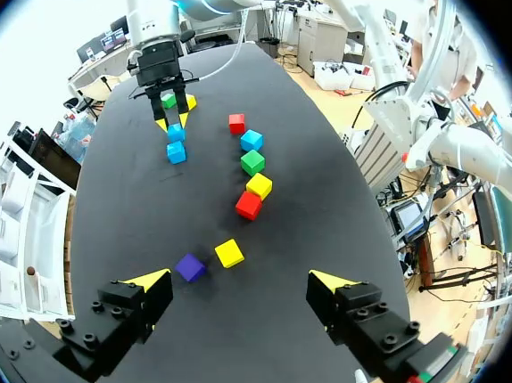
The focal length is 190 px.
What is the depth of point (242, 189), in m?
0.327
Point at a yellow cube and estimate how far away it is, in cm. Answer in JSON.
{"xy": [228, 253], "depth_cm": 25.8}
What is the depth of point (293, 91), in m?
0.429
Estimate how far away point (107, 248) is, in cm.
30.7
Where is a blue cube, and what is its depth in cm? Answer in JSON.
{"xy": [252, 140], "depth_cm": 33.0}
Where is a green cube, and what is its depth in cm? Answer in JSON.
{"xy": [252, 160], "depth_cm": 31.3}
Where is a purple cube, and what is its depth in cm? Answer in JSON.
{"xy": [189, 266], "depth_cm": 25.4}
